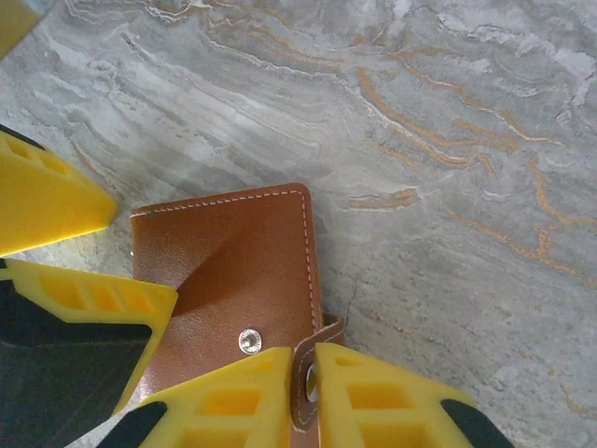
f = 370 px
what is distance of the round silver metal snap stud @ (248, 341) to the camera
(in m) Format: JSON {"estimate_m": 0.125}
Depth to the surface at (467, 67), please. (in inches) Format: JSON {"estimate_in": 4.9}
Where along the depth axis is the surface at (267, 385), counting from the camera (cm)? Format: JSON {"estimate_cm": 7.0}
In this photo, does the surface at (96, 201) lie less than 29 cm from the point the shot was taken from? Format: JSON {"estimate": true}
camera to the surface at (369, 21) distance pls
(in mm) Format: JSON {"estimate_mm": 135}
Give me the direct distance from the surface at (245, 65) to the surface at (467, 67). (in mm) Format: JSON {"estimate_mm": 84}
